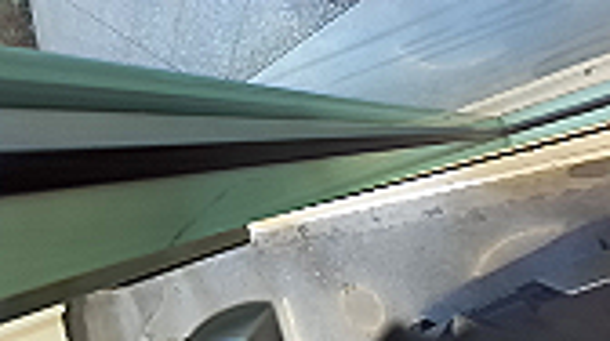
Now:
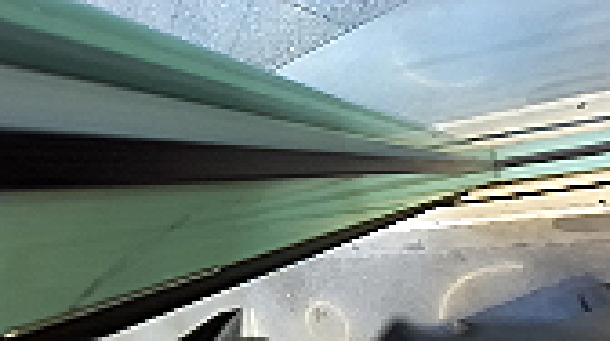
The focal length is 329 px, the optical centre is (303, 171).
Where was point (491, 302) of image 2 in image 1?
[513, 256]
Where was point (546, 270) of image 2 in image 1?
[565, 218]
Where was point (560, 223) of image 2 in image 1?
[575, 170]
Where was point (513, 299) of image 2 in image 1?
[534, 250]
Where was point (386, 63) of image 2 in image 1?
[391, 38]
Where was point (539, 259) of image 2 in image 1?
[557, 208]
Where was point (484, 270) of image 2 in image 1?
[504, 226]
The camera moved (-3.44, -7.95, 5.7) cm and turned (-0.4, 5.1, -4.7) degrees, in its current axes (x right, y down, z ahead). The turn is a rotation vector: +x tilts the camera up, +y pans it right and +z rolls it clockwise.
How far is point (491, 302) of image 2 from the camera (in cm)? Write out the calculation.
Match in image 1: (513, 256)
Lens distortion: small
With the camera's turn undone = (513, 256) rotated by (0.4, -5.1, 4.7) degrees = (467, 264)
Shift in y = 264 − 302 = -38 px
Pixels from centre = 264 − 171 = 93 px
Depth = (focal length × move down − pixels from centre × move ahead) / shift = (329 × (-7.95) − 93 × 5.7) / (-38) = (-2615.55 − 530.1) / (-38) = -3145.65 / (-38) = 82.8 cm
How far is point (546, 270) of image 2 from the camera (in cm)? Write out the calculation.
Match in image 1: (565, 218)
Lens distortion: small
With the camera's turn undone = (565, 218) rotated by (0.4, -5.1, 4.7) degrees = (516, 232)
Shift in y = 232 − 270 = -38 px
Pixels from centre = 232 − 171 = 61 px
Depth = (focal length × move down − pixels from centre × move ahead) / shift = (329 × (-7.95) − 61 × 5.7) / (-38) = (-2615.55 − 347.7) / (-38) = -2963.25 / (-38) = 78.0 cm
